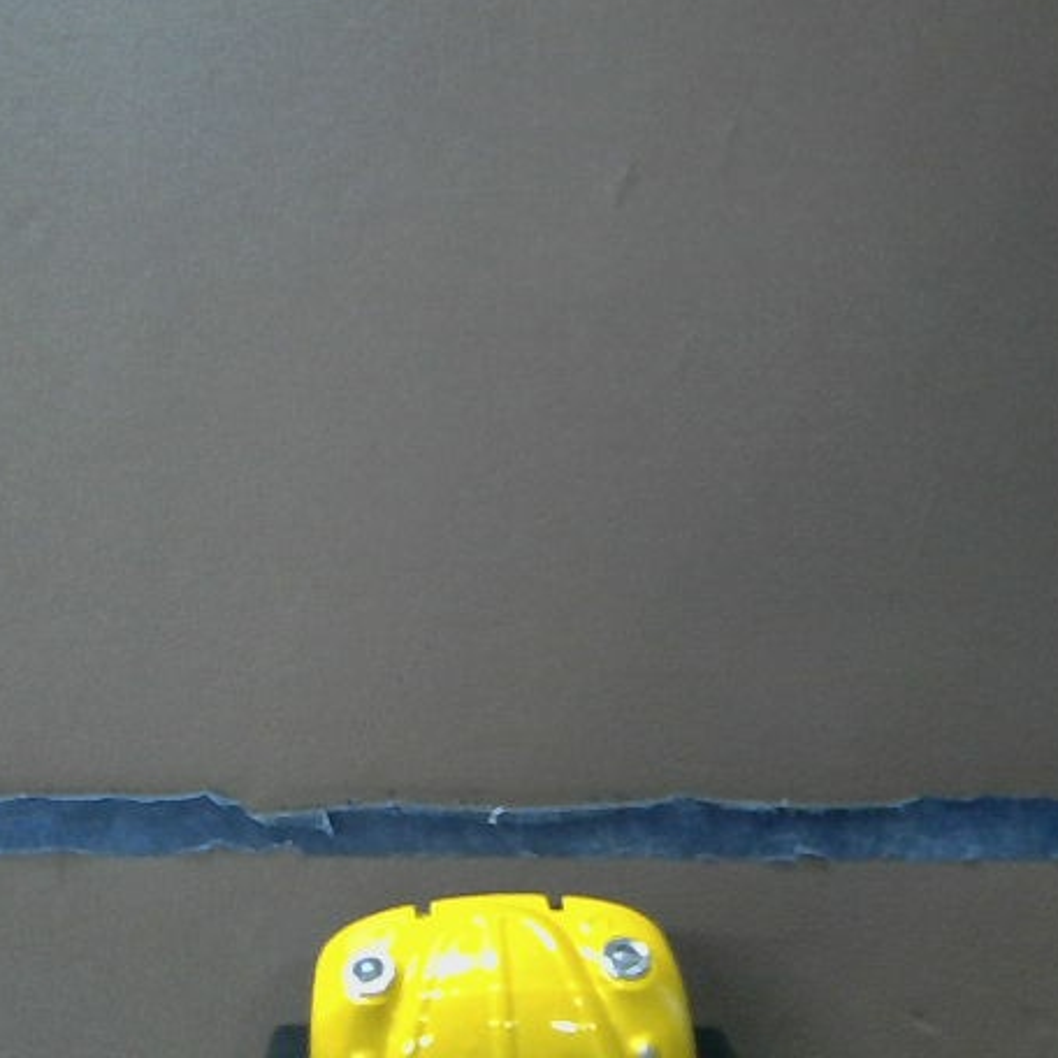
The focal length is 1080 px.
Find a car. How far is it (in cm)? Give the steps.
Location: (465, 975)
Opposite edges: (314, 975), (678, 975)
Span in the image = 678 - 314 = 364 px
Physical span ≈ 4.6 cm
Distance = focal length * physical span / span in the image = 1080 * 4.6 / 364 = 13.6 cm
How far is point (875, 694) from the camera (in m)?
0.169
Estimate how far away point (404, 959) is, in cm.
13.5
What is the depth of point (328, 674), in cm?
17.0
